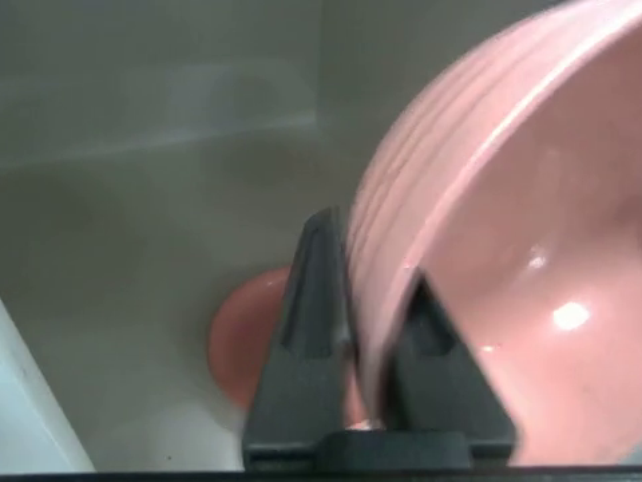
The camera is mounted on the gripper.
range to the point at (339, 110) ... 628 mm.
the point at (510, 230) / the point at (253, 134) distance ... 523 mm.
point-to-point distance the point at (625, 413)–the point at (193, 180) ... 472 mm.
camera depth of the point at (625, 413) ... 145 mm.
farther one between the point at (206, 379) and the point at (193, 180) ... The point at (193, 180).
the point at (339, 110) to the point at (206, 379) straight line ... 435 mm.
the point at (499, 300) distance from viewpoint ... 162 mm.
